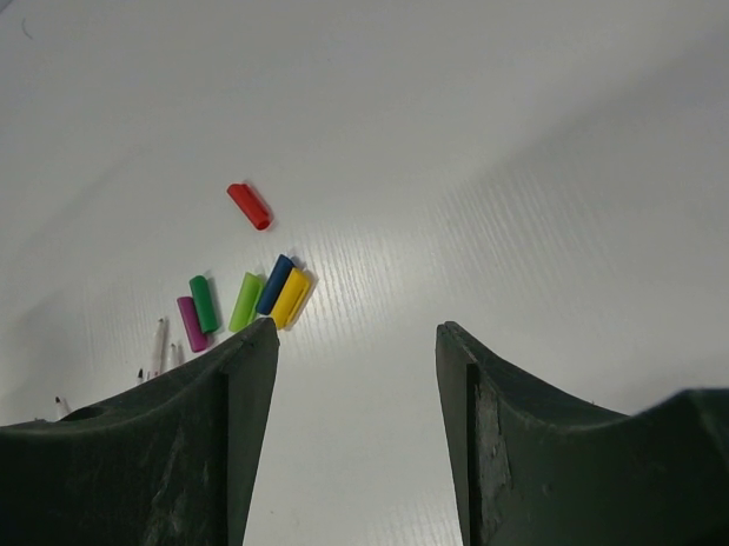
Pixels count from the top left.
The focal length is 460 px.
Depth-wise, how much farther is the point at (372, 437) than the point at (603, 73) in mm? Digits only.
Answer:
37
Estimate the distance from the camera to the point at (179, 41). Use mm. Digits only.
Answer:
392
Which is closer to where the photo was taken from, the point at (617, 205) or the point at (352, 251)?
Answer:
point at (617, 205)
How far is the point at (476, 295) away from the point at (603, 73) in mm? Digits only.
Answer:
133
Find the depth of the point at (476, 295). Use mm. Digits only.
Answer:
253
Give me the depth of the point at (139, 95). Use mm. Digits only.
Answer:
409
